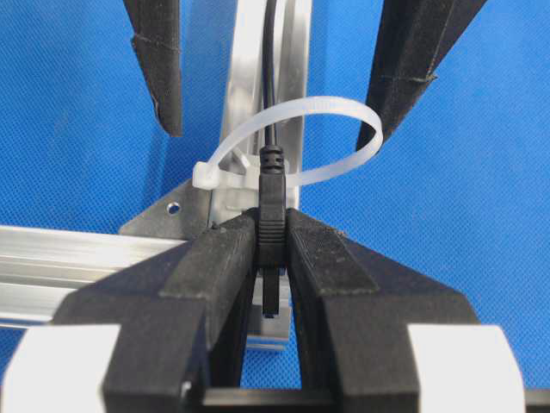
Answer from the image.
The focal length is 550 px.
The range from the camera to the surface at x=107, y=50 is 0.234 m.
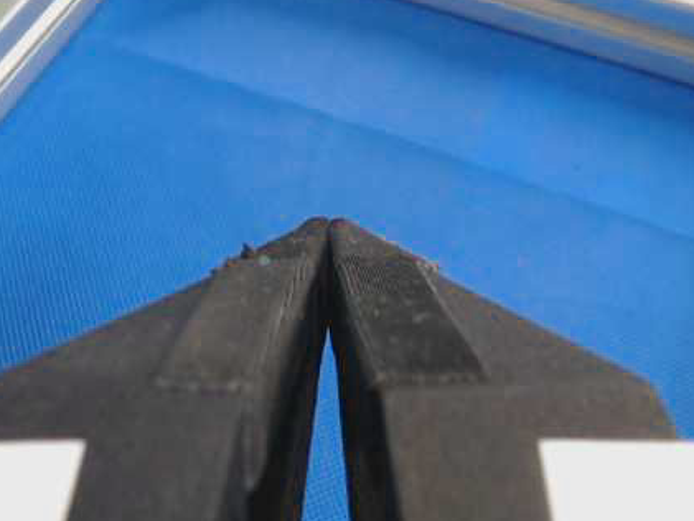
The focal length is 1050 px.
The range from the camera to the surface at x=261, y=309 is 0.101 m.
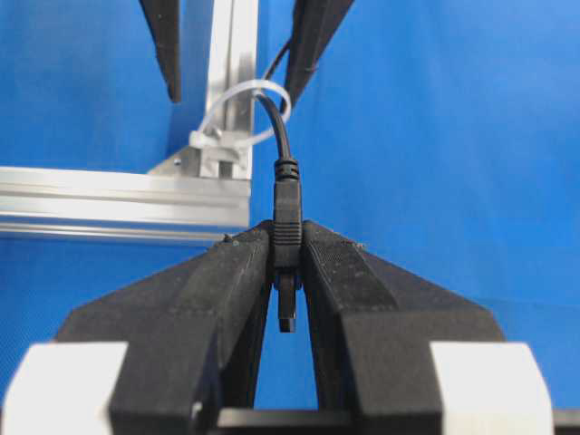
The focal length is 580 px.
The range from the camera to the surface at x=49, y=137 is 0.355 m.
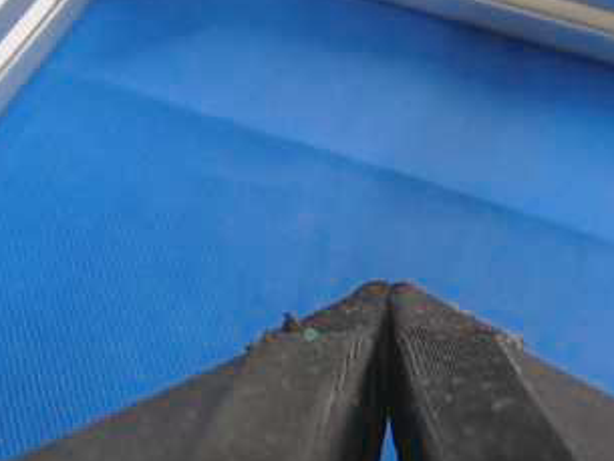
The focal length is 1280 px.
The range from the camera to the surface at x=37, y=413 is 0.264 m.
